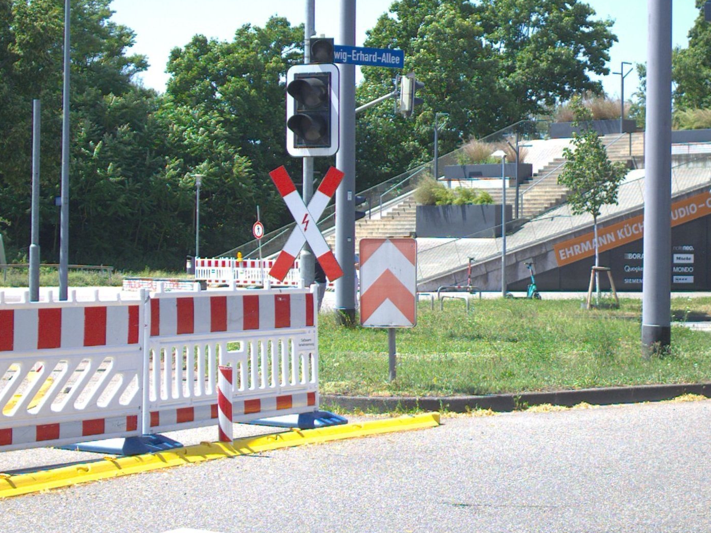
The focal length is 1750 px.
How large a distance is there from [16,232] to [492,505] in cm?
6855

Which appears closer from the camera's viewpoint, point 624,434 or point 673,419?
point 624,434

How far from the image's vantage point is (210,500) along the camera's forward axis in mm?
9953

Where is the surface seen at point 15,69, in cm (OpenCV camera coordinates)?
(-837, -482, 4337)

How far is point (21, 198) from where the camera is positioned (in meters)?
76.7

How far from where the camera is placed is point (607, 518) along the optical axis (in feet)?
31.9

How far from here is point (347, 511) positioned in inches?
384

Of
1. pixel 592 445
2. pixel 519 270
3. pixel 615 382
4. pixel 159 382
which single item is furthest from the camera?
pixel 519 270

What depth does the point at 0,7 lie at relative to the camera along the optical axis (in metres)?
44.7

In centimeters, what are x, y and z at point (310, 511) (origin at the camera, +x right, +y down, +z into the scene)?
(-25, 134, 966)

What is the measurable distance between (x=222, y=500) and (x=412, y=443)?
2983mm

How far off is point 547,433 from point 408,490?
9.83 feet

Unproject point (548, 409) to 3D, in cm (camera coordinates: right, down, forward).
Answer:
(166, 122, 1501)

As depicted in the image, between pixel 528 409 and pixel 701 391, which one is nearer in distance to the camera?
pixel 528 409

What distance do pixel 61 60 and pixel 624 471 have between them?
37986 mm

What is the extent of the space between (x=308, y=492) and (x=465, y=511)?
43.1 inches

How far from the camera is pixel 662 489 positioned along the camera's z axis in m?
11.0

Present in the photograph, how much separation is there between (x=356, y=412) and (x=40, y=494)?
420cm

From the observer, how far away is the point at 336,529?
914 centimetres

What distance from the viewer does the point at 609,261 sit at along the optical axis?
6169 cm

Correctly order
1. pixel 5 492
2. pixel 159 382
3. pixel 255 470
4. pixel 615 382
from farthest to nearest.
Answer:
pixel 159 382, pixel 615 382, pixel 255 470, pixel 5 492

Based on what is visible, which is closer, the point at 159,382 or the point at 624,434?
the point at 624,434

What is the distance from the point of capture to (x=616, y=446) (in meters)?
12.8
